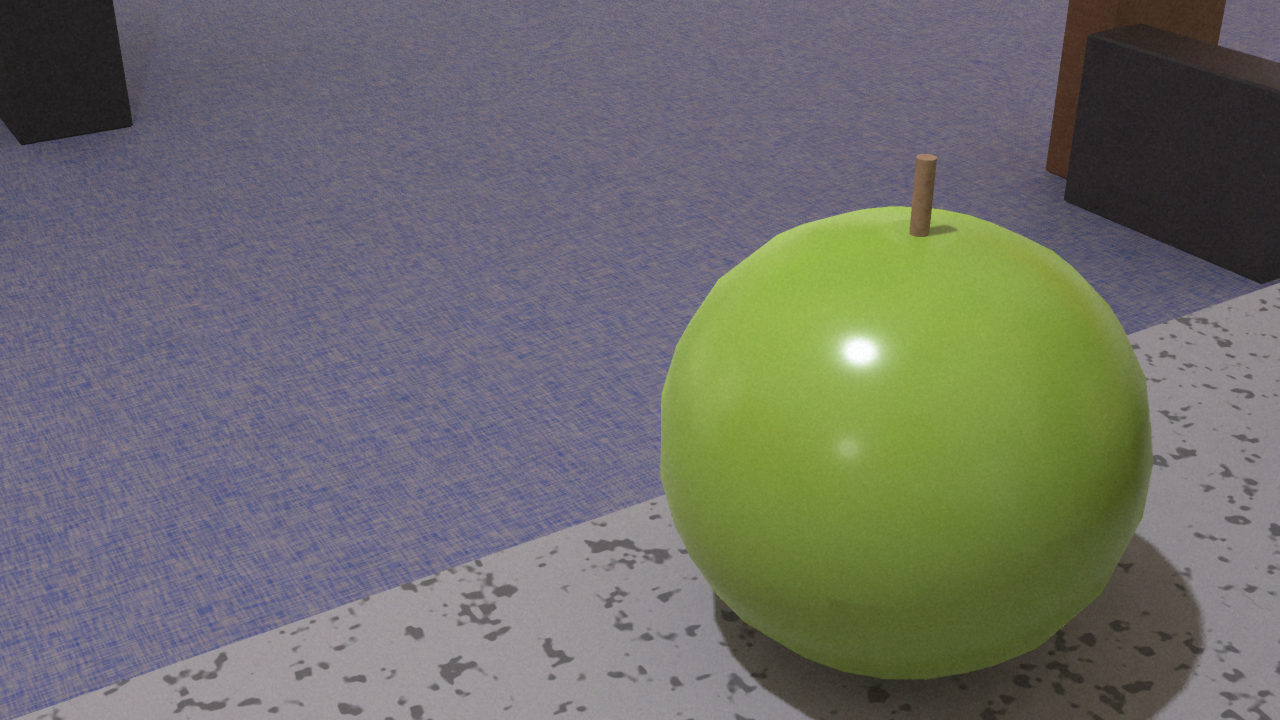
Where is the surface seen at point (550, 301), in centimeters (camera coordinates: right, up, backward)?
(-12.1, 7.9, -199.4)

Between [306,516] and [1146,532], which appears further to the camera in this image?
[306,516]

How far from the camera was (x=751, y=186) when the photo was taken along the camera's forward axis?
7.796 feet

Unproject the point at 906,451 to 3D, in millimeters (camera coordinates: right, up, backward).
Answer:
(30, -10, -169)

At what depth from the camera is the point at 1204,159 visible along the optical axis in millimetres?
2077

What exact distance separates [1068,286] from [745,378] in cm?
4.3

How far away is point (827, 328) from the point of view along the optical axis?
17.6 centimetres

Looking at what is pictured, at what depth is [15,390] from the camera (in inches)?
69.68

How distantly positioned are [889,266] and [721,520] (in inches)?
1.47

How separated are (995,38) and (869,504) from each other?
3150mm

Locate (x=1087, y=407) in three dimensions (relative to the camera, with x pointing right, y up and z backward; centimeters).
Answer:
(5.3, -0.6, -17.5)

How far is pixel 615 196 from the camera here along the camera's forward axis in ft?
7.662

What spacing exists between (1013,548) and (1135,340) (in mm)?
137

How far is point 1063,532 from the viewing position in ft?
0.570

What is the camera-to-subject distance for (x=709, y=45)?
10.164 feet

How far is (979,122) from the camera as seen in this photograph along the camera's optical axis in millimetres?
2662

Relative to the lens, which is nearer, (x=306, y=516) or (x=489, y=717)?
(x=489, y=717)

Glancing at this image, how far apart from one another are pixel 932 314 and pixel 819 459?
2.2 centimetres

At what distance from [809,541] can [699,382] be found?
2.5 cm

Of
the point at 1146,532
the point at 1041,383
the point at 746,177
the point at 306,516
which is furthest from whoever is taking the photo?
the point at 746,177

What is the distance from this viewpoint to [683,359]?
193 millimetres

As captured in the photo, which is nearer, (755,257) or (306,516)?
(755,257)

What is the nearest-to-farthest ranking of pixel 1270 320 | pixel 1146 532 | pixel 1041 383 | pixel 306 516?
pixel 1041 383
pixel 1146 532
pixel 1270 320
pixel 306 516
